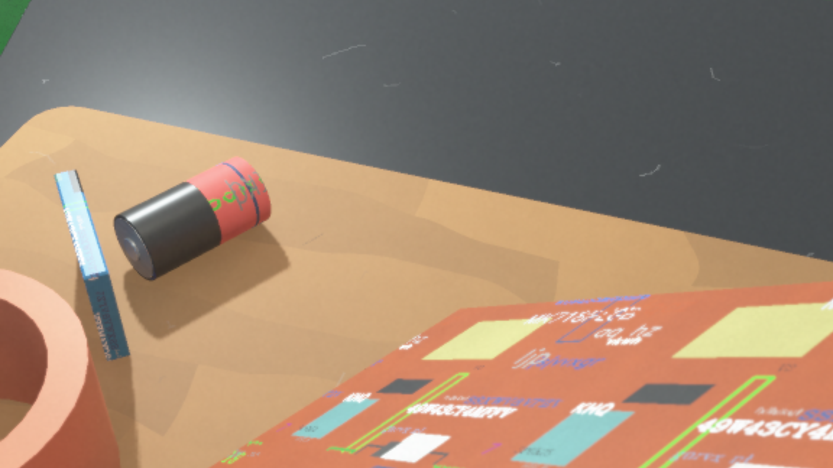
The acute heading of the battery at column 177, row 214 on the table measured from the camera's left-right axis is 41 degrees.
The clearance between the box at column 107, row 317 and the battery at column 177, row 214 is 7 millimetres.
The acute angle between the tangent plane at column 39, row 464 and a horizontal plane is 90 degrees.
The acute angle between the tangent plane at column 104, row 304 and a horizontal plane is 90 degrees.
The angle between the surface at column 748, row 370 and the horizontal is 38 degrees.
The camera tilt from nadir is 50 degrees.
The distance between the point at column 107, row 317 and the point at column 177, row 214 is 49 millimetres.
